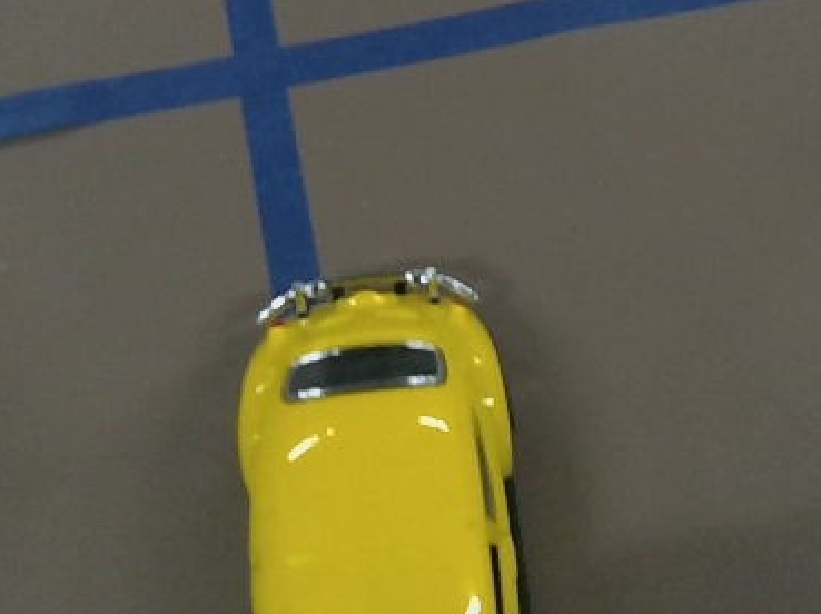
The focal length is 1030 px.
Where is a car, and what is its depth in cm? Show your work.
Position in the image: (377, 428)
Edge pixels: (250, 538), (512, 518)
Span in the image = sqrt((512 - 250)^2 + (538 - 518)^2) = 263 px
True span ≈ 4.2 cm
Depth = focal length * true span / span in the image = 1030 * 4.2 / 263 = 16.4 cm
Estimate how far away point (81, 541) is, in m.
0.190
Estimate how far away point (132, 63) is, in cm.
22.6
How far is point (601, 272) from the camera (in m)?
0.211
